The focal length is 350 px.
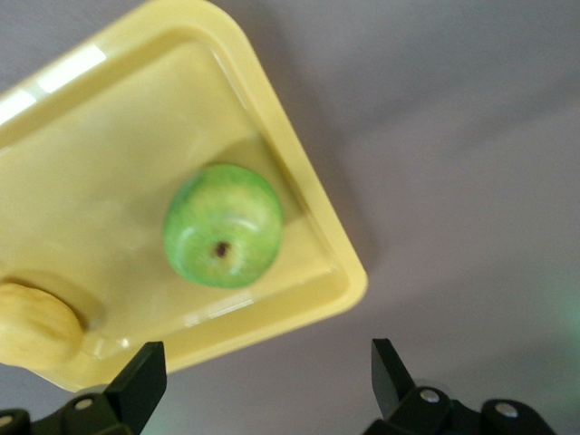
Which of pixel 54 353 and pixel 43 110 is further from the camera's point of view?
pixel 54 353

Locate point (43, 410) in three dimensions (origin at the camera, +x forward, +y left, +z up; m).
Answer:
(0.429, 0.307, -0.237)

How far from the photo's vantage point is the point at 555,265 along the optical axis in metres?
0.337

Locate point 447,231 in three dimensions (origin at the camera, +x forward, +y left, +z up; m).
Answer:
(0.304, -0.135, -0.011)

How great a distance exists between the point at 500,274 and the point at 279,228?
24.6 cm

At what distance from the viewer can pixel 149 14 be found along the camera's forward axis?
17.1 centimetres

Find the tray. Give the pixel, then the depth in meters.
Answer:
[300,163], 0.225 meters

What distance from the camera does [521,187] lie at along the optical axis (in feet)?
0.924

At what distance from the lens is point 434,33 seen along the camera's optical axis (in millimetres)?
212

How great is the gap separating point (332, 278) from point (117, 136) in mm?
203

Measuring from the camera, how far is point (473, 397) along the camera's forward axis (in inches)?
18.88

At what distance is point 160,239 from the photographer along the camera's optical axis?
28.8cm

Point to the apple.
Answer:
(225, 226)

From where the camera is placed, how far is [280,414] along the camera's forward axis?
1.552 feet

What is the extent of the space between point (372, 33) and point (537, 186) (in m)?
0.188

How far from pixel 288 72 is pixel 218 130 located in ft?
0.196

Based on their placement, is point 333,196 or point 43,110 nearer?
point 43,110

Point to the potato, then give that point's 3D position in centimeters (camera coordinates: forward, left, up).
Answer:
(31,326), at (28.1, 21.1, -8.7)

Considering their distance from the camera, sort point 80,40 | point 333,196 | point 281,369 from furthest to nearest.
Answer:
point 281,369
point 333,196
point 80,40

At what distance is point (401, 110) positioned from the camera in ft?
0.785
